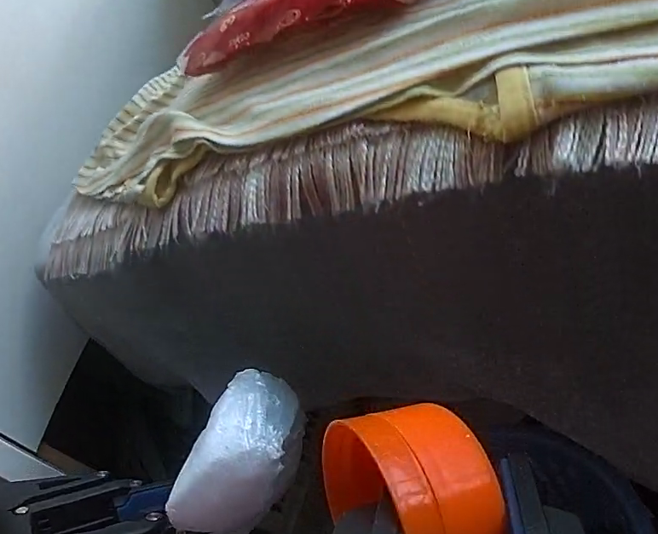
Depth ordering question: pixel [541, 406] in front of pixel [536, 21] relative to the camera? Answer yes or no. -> no
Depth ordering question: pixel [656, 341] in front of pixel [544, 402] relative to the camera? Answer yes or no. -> yes
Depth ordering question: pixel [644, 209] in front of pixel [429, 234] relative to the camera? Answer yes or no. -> yes
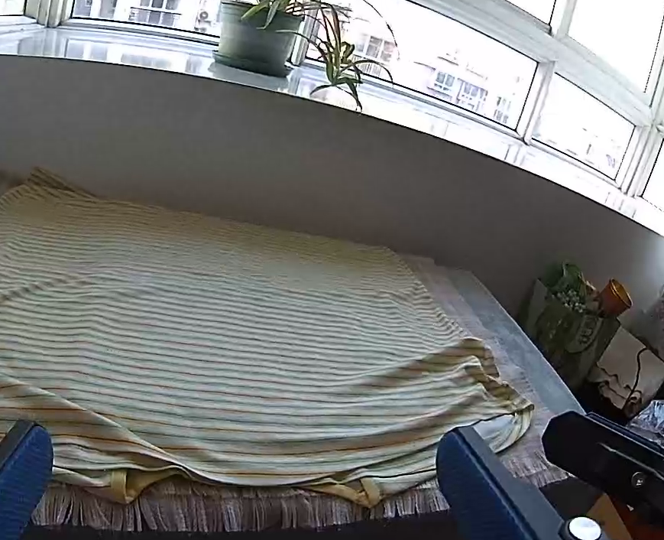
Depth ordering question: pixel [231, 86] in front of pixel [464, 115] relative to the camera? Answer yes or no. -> yes
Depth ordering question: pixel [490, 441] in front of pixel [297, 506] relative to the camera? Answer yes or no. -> no
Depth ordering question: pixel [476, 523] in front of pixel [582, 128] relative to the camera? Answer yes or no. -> yes
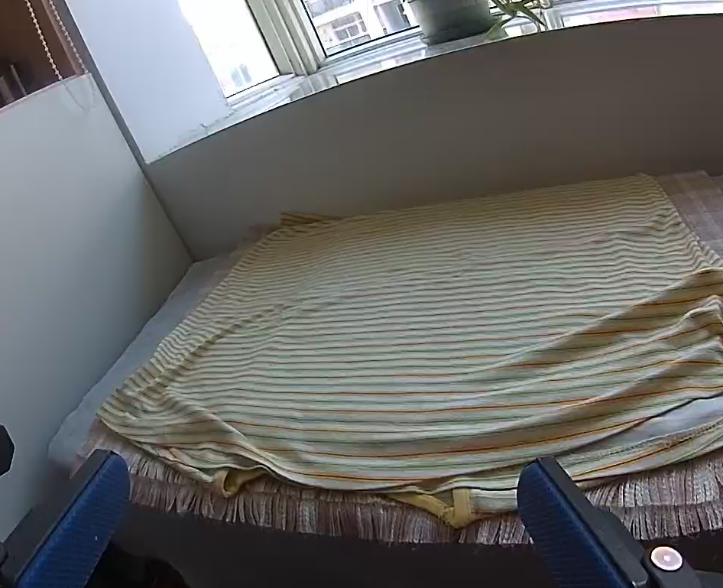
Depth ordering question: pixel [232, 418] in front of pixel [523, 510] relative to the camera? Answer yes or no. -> no
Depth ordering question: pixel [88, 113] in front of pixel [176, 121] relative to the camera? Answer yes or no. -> yes
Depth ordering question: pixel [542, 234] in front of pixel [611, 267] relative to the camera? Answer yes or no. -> no
